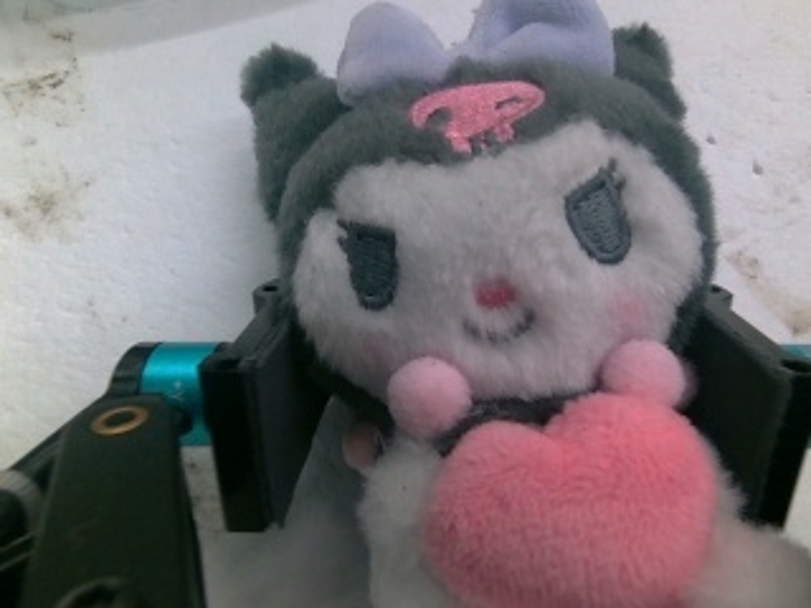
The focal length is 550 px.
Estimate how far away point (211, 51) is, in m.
0.147
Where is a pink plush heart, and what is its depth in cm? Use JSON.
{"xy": [568, 518], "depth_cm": 5.5}
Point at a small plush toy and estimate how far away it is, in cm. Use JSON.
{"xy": [485, 196], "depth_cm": 7.1}
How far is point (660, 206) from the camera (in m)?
0.073
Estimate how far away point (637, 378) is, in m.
0.070
